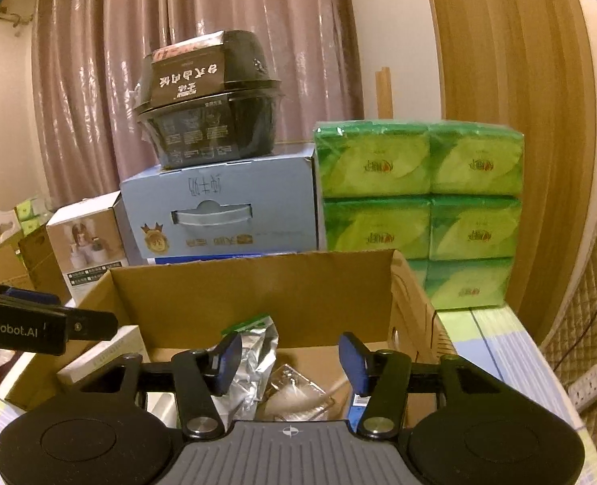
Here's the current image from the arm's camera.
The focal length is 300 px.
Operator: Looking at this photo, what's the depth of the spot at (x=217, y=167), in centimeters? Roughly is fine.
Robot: 36 cm
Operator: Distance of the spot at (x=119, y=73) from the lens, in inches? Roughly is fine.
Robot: 43 in
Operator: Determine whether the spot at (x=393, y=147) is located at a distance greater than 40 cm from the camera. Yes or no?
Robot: no
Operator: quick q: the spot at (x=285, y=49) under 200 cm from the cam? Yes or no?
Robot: yes
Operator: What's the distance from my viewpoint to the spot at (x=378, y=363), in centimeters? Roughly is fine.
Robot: 9 cm
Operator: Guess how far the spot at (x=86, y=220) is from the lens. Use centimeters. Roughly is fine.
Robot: 38 cm
